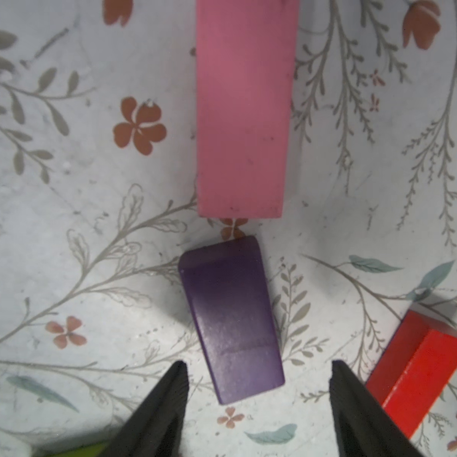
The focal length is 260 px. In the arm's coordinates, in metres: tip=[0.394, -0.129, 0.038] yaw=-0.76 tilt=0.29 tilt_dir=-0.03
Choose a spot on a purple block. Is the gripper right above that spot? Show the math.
Purple block: pixel (231, 316)
Going straight down, the gripper lands at: (254, 362)
Gap right in the picture ≈ -0.008 m
Gap up in the picture ≈ 0.020 m
Picture right, in the arm's axes = (cos(yaw), sin(yaw)) = (cos(-0.76), sin(-0.76)) = (0.725, -0.689)
Picture up, in the arm's axes = (-sin(yaw), cos(yaw)) = (0.689, 0.725)
Move = gap right · picture right + gap up · picture up = -0.008 · (0.725, -0.689) + 0.020 · (0.689, 0.725) = (0.008, 0.020) m
New position = tip + move = (0.394, -0.129) + (0.008, 0.020) = (0.402, -0.109) m
Length of the move = √(0.008² + 0.020²) = 0.022 m
Lined up (within 0.02 m)? 0.022 ≥ 0.02, so no
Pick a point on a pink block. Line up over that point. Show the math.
Pink block: pixel (243, 111)
Going straight down, the gripper lands at: (254, 362)
Gap right in the picture ≈ -0.003 m
Gap up in the picture ≈ 0.084 m
Picture right, in the arm's axes = (cos(yaw), sin(yaw)) = (cos(-0.76), sin(-0.76)) = (0.725, -0.689)
Picture up, in the arm's axes = (-sin(yaw), cos(yaw)) = (0.689, 0.725)
Move = gap right · picture right + gap up · picture up = -0.003 · (0.725, -0.689) + 0.084 · (0.689, 0.725) = (0.056, 0.063) m
New position = tip + move = (0.394, -0.129) + (0.056, 0.063) = (0.450, -0.066) m
Length of the move = √(0.056² + 0.063²) = 0.084 m
Lined up to begin with (within 0.02 m)? 0.084 ≥ 0.02, so no
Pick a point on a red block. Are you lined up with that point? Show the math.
Red block: pixel (417, 368)
Going straight down, the gripper lands at: (254, 362)
Gap right in the picture ≈ 0.078 m
Gap up in the picture ≈ -0.018 m
Picture right, in the arm's axes = (cos(yaw), sin(yaw)) = (cos(-0.76), sin(-0.76)) = (0.725, -0.689)
Picture up, in the arm's axes = (-sin(yaw), cos(yaw)) = (0.689, 0.725)
Move = gap right · picture right + gap up · picture up = 0.078 · (0.725, -0.689) + (-0.018) · (0.689, 0.725) = (0.044, -0.067) m
New position = tip + move = (0.394, -0.129) + (0.044, -0.067) = (0.438, -0.196) m
Length of the move = √(0.044² + (-0.067)²) = 0.080 m
Lined up (within 0.02 m)? 0.080 ≥ 0.02, so no
